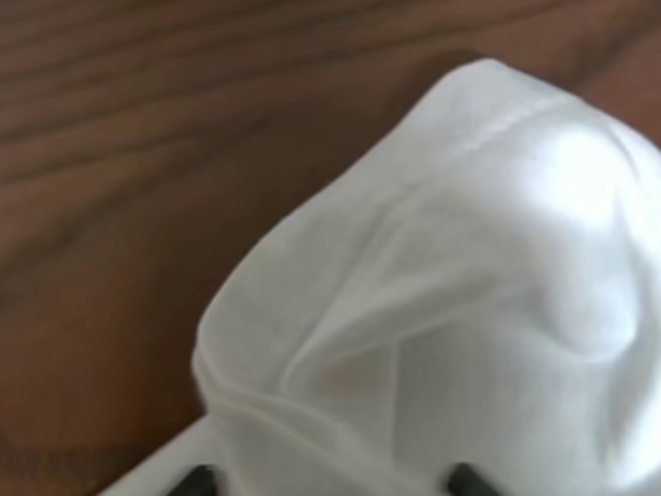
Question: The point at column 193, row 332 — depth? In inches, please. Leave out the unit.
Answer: 5.1

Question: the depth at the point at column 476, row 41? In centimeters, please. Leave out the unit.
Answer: 13.9

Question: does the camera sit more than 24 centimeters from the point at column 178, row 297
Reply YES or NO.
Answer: NO.

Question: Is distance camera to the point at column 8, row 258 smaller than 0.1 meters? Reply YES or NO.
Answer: NO.

